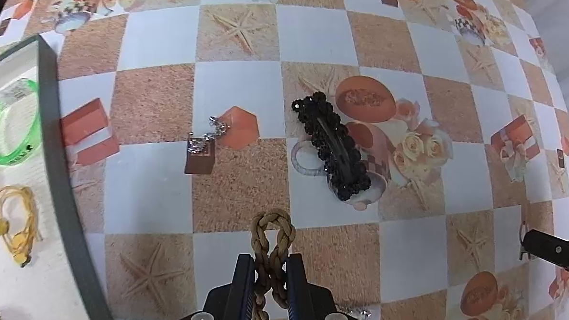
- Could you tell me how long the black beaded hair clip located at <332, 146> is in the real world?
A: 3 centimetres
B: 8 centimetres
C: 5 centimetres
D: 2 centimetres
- B: 8 centimetres
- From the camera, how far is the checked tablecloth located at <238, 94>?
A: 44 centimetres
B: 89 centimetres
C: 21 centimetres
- C: 21 centimetres
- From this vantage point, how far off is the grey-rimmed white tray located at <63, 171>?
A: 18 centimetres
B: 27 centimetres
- A: 18 centimetres
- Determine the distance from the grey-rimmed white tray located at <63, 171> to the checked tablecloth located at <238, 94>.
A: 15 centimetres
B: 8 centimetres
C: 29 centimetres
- A: 15 centimetres
